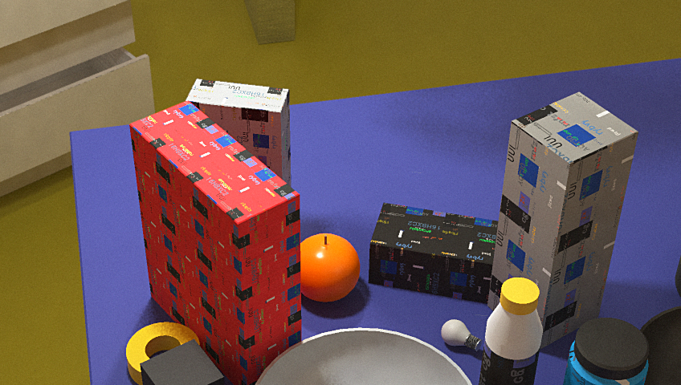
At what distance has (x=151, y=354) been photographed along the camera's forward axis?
3.457 ft

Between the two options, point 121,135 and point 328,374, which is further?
point 121,135

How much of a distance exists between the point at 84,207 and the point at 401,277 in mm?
346

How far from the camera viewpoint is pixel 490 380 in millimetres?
972

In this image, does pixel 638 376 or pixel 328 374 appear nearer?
pixel 638 376

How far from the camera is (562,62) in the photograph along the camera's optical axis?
111.30 inches

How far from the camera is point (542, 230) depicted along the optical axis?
99.0 centimetres

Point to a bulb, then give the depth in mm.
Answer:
[459,335], 1053 mm

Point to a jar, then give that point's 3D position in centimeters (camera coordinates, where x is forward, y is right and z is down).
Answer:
(607, 354), at (91.2, 20.9, 12.7)

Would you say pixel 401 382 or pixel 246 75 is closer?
pixel 401 382

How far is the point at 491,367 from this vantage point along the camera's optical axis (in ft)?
3.16

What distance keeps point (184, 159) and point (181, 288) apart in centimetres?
14.5

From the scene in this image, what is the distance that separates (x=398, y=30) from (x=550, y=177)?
2.02 meters

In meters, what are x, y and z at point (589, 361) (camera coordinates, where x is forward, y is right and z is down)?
(0.910, 0.194, 0.132)

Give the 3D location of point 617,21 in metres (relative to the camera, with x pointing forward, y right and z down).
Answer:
(2.982, 0.710, -0.439)

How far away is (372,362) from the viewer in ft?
3.34

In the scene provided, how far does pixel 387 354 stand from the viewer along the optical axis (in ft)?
3.33

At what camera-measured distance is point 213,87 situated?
1.09 meters

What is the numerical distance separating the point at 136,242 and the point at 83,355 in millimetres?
962
